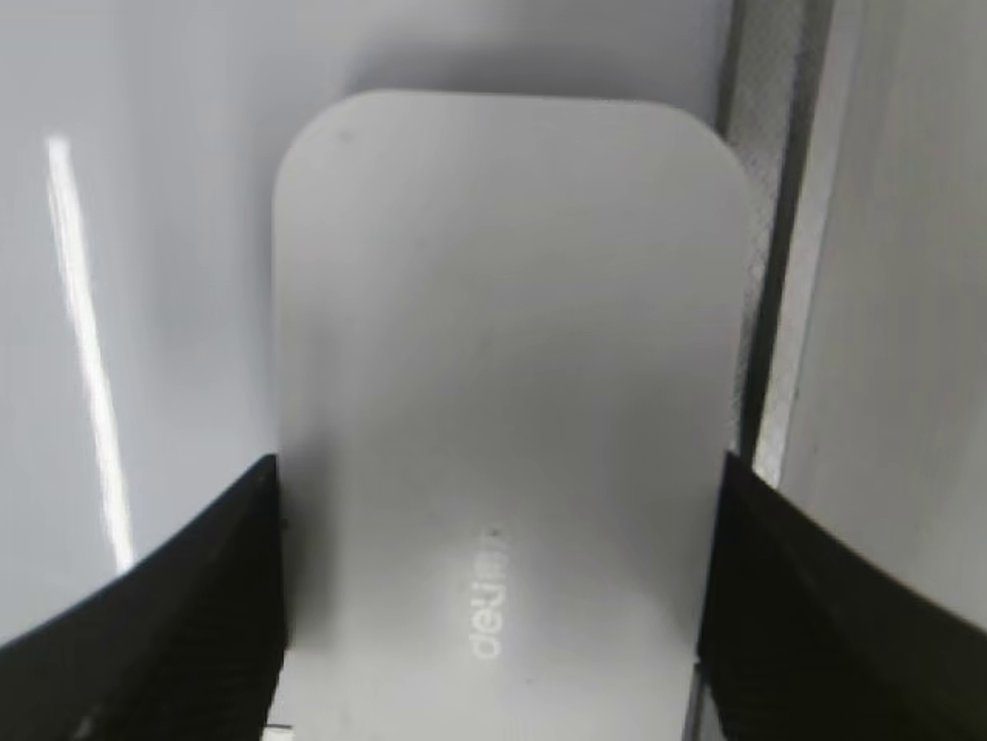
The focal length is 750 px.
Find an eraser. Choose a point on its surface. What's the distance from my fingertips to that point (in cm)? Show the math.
Where the fingertips would meet: at (489, 501), depth ≈ 12.1 cm
Eraser: at (509, 341), depth ≈ 9.8 cm
Ahead = object depth - fingertip depth = 9.8 - 12.1 = -2.3 cm
Right of the fingertips ≈ 0.3 cm
Down from the fingertips ≈ -2.6 cm
Distance = √(ahead² + right² + down²) = √((-2.3)² + 0.3² + (-2.6)²) = 3.5 cm
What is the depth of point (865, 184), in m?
0.132
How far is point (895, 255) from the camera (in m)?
0.135
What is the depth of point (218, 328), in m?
0.142
